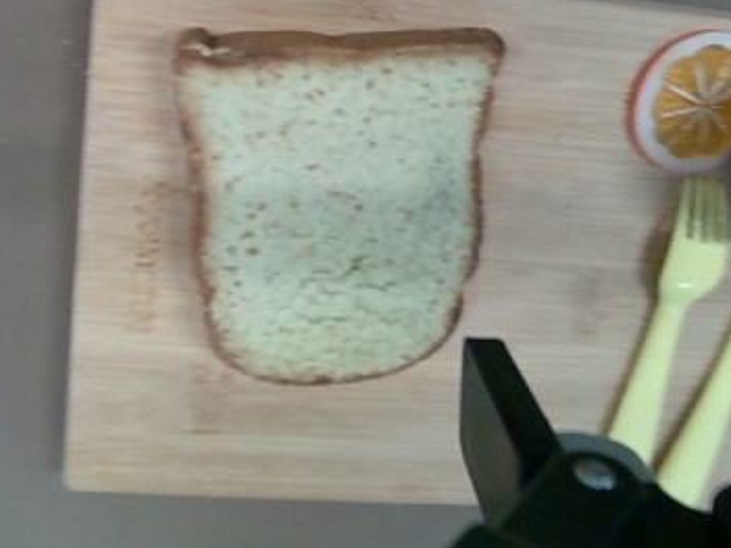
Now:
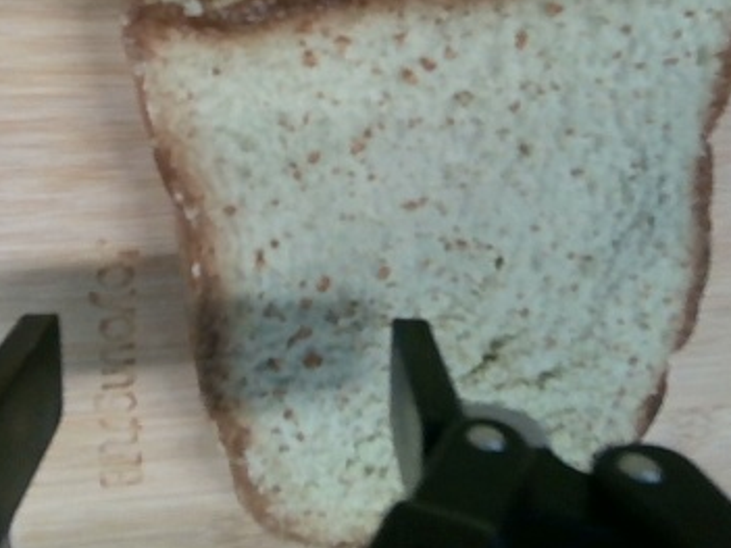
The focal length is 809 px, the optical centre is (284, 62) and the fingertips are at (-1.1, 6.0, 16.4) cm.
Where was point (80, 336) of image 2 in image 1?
[127, 230]
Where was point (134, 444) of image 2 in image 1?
[149, 305]
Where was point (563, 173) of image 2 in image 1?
[394, 160]
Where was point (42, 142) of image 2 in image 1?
[124, 116]
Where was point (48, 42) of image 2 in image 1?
[134, 64]
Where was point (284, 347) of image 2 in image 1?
[237, 240]
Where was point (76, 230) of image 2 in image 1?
[134, 167]
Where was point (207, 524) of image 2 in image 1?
[187, 368]
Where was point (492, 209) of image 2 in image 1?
[354, 175]
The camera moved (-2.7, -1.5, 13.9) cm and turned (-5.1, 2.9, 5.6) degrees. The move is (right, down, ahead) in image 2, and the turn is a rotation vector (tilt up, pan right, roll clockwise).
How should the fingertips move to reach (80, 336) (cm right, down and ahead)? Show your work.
In image 1: (127, 230)
Lens distortion: small
With the camera's turn undone = (127, 230) rotated by (5.1, -2.9, -5.6) degrees = (100, 174)
Disparity in y = 174 - 336 = -162 px
Pixels from centre = 174 - 62 = 112 px
Depth = (focal length * move down - pixels from centre * move ahead) / disparity = (809 * (-1.5) - 112 * 13.9) / (-162) = (-1213.5 - 1556.8) / (-162) = -2770.3 / (-162) = 17.1 cm
Right of the camera = (x - centre x) * depth / focal length = (80 - 284) * 17.1 / 809 = -4.3 cm
Down from the camera = (y - centre y) * depth / focal length = (336 - 62) * 17.1 / 809 = 5.8 cm
From the fingertips = (right, down, depth) - fingertips = (-4.3, 5.8, 17.1) - (-1.1, 6.0, 16.4) = (-3.2, -0.2, 0.7) cm
Between the fingers? maybe
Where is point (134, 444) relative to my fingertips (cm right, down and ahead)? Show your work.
In image 1: (149, 305)
Lens distortion: small
With the camera's turn undone = (149, 305) rotated by (5.1, -2.9, -5.6) degrees = (131, 244)
Disparity in y = 244 - 444 = -200 px
Pixels from centre = 244 - 62 = 182 px
Depth = (focal length * move down - pixels from centre * move ahead) / disparity = (809 * (-1.5) - 182 * 13.9) / (-200) = (-1213.5 - 2529.8) / (-200) = -3743.3 / (-200) = 18.7 cm
Right of the camera = (x - centre x) * depth / focal length = (134 - 284) * 18.7 / 809 = -3.5 cm
Down from the camera = (y - centre y) * depth / focal length = (444 - 62) * 18.7 / 809 = 8.8 cm
From the fingertips = (right, down, depth) - fingertips = (-3.5, 8.8, 18.7) - (-1.1, 6.0, 16.4) = (-2.4, 2.8, 2.3) cm
Between the fingers? no
